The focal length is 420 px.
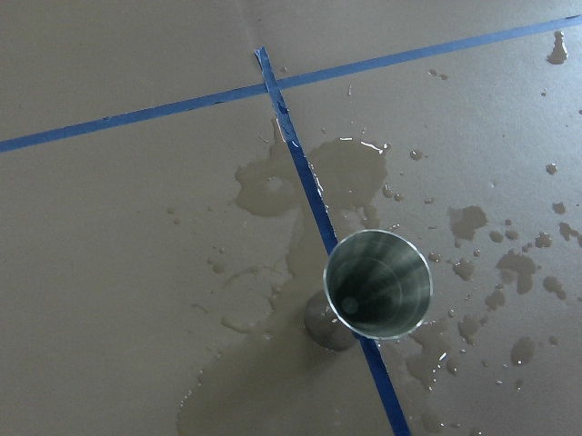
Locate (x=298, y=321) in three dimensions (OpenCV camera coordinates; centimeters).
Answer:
(0.5, 6.9, 28.8)

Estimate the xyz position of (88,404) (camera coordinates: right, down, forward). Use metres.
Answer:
(-0.126, 0.115, 0.262)

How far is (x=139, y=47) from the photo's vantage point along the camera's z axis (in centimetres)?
35.7

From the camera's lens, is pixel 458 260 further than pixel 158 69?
No

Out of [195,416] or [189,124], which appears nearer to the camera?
[195,416]

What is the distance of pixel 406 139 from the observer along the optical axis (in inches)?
13.54

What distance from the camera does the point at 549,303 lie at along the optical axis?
0.998 feet

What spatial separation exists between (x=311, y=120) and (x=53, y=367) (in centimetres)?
25.4

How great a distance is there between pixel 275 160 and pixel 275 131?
0.086 feet

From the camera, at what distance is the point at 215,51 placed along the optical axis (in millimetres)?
361

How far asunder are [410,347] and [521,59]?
28.1 centimetres

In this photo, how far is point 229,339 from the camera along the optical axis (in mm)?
281

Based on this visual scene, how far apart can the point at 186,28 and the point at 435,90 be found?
0.221m

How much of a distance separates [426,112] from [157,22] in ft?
0.802

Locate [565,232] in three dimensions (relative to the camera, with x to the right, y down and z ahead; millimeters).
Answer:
(210, 10, 324)

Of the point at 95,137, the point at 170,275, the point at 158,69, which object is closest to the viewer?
the point at 170,275

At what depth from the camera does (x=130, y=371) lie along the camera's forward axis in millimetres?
270

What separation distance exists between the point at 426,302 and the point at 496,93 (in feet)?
0.861

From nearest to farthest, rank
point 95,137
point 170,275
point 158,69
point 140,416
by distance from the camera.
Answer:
1. point 140,416
2. point 170,275
3. point 95,137
4. point 158,69

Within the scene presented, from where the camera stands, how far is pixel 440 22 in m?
0.390

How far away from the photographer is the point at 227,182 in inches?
12.60

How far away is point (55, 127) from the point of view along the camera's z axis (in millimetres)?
326

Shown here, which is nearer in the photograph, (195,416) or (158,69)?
(195,416)
